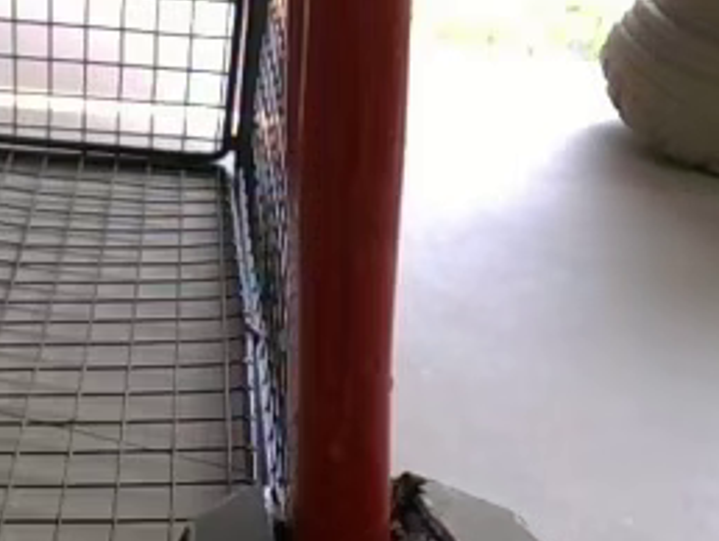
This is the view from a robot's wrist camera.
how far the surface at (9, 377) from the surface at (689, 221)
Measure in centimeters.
Approximately 27.0 cm.
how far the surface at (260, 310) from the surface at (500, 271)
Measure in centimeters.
Approximately 9.1 cm.
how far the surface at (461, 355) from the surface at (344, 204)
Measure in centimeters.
Approximately 25.1 cm.
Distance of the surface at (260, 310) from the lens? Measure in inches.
I'd estimate 12.7 in.
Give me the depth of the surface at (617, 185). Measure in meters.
That's 0.459 m.
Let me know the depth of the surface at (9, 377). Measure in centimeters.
27.7 cm.
